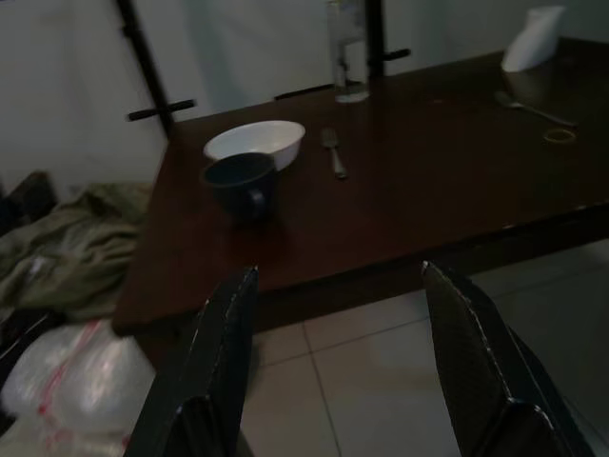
In the comparison between the surface at <197, 336> and the surface at <81, 209>, the closer to the camera is the surface at <197, 336>.
The range from the camera to the surface at <481, 362> is 7.6 cm.
The distance between the camera and the surface at <199, 279> comes out to 40.8 cm.
